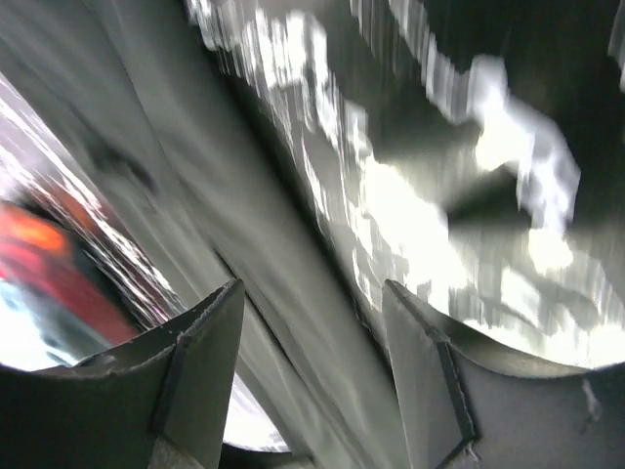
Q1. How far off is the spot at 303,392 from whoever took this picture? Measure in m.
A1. Roughly 0.347 m from the viewpoint.

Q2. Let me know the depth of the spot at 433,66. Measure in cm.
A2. Maybe 11.4 cm.

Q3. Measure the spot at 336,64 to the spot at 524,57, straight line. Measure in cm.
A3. About 6.0 cm.

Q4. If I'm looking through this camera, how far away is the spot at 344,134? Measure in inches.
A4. Roughly 5.9 in.

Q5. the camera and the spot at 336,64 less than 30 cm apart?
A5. Yes.

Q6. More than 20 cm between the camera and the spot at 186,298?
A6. Yes.

